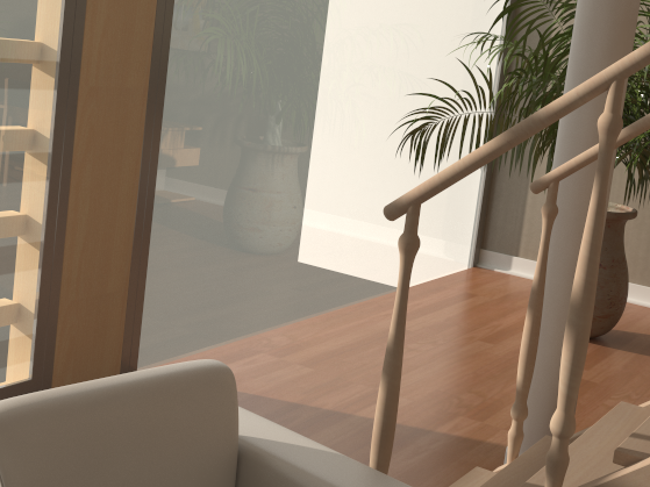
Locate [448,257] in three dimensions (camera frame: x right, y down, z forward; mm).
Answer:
(810, 91, 6763)

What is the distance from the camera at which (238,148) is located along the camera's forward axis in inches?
181

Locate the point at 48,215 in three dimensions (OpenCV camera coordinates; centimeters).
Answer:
(-98, -10, 371)

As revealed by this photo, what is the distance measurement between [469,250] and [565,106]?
196 inches

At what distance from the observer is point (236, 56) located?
4434 millimetres

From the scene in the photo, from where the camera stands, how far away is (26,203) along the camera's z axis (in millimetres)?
3618

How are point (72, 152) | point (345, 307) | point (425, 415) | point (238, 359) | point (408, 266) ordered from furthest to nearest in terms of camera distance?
point (345, 307)
point (238, 359)
point (425, 415)
point (72, 152)
point (408, 266)

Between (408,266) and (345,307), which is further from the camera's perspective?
(345,307)

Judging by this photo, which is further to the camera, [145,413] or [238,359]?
[238,359]

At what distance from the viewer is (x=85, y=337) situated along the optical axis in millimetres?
4012

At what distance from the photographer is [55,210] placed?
12.3ft

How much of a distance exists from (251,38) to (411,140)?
1404 millimetres

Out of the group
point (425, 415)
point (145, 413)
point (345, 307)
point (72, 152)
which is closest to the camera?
point (145, 413)

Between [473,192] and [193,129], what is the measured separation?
3030mm

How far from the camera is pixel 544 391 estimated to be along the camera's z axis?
3.46 metres

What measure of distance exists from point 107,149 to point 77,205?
0.24 m

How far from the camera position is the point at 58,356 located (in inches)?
154

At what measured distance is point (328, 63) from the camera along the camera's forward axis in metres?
5.06

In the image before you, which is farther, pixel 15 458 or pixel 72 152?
pixel 72 152

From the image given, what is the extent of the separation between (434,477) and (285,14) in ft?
7.23

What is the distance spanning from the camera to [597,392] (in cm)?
473

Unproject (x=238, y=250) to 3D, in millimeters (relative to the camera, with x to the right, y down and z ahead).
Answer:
(-392, 30, 4761)

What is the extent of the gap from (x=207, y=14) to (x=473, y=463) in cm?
206
